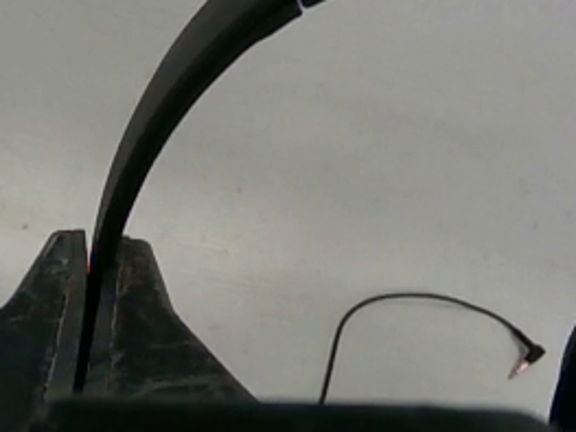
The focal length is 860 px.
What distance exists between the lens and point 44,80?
18.88 inches

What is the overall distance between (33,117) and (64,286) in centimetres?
38.5

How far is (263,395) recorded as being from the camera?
52.2 cm

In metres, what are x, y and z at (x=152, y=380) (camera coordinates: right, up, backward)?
(-0.013, -0.016, -0.084)

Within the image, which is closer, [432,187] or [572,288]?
[432,187]

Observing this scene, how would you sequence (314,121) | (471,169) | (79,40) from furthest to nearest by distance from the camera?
1. (471,169)
2. (314,121)
3. (79,40)

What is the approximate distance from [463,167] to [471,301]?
8.8 cm

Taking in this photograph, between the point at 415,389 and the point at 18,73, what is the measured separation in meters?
0.31

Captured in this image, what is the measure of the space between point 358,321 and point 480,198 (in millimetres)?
126

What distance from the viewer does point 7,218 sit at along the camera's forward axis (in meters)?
0.46

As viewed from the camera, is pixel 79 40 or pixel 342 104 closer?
pixel 79 40

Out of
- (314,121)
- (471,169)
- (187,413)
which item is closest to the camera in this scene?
(187,413)

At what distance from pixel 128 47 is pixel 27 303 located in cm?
41.9

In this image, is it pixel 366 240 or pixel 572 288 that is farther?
pixel 572 288

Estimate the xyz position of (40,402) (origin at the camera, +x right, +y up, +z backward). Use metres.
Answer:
(-0.023, -0.017, -0.078)

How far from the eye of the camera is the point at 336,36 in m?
0.57

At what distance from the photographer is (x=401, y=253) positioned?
0.57 metres

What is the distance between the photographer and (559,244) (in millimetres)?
632

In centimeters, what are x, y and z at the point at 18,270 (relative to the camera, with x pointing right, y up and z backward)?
(-14.9, -3.1, -46.4)

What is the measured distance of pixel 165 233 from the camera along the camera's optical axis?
0.50 m

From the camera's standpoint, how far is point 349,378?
0.55 meters

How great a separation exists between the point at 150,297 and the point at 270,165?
428 mm

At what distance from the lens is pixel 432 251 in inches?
23.03
